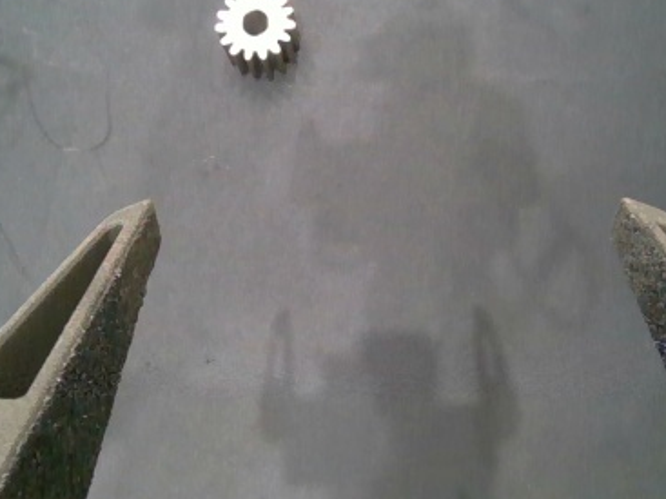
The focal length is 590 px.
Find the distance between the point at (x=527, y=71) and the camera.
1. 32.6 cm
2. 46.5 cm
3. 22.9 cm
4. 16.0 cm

1

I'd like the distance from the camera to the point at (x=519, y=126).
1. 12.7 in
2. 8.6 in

1

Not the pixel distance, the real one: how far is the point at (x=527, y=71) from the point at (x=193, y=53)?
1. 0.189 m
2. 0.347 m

1

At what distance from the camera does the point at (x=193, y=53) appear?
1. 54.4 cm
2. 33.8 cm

2

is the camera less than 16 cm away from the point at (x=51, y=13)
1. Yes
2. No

2

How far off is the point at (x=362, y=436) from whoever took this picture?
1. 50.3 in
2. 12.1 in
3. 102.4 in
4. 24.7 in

2

